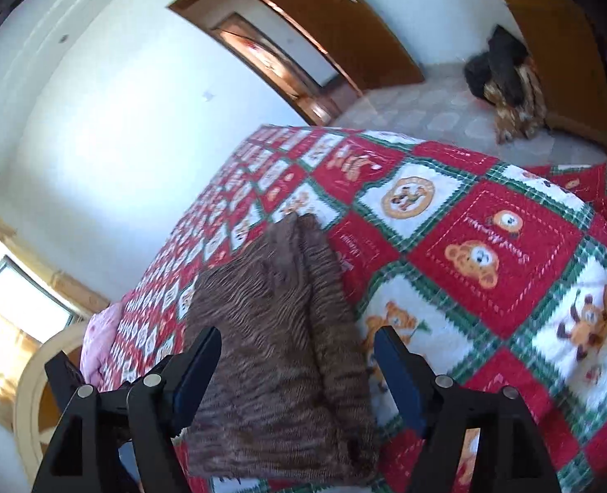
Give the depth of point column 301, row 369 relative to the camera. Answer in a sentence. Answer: Point column 301, row 369 lies at roughly 6.2 in from the camera.
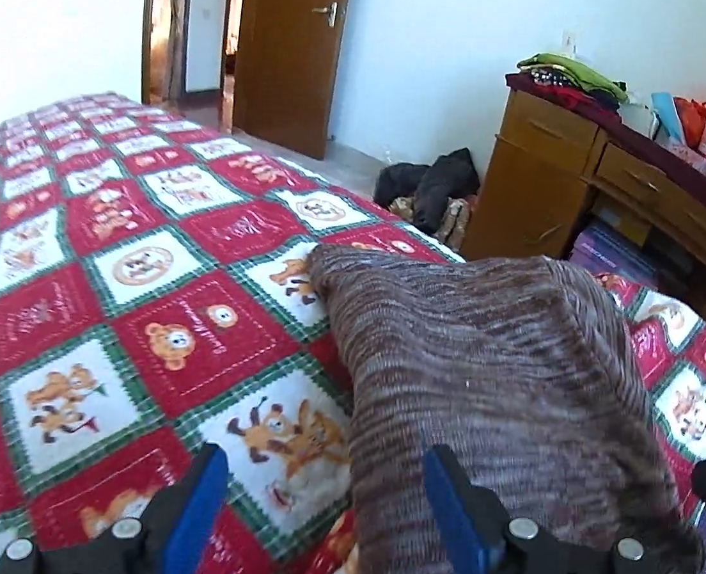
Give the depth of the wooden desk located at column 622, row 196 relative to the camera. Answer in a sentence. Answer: The wooden desk located at column 622, row 196 lies at roughly 35.4 in from the camera.
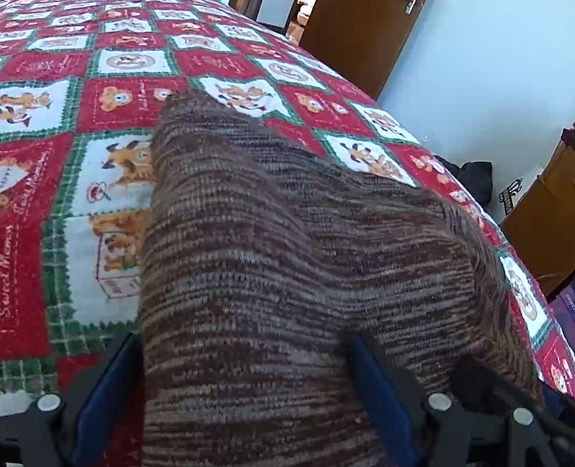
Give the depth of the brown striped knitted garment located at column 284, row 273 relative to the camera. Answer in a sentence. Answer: The brown striped knitted garment located at column 284, row 273 lies at roughly 4.0 in from the camera.
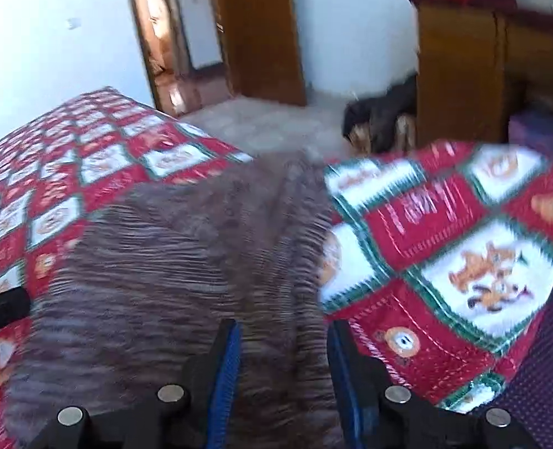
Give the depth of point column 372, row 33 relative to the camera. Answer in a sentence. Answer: Point column 372, row 33 lies at roughly 64.8 in from the camera.
